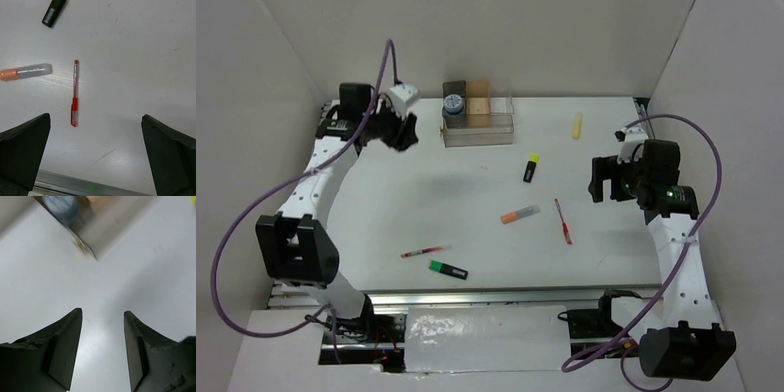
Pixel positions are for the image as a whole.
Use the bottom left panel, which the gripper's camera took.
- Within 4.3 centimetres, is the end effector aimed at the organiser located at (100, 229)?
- no
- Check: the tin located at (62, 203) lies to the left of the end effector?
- yes
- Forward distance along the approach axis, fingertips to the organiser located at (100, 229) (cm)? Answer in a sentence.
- Moving straight along its axis, the tool tip reaches the level of the organiser located at (100, 229) after 30.1 centimetres.
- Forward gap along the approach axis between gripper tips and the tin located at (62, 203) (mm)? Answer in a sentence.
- The approach-axis offset between the TCP and the tin located at (62, 203) is 279 millimetres.
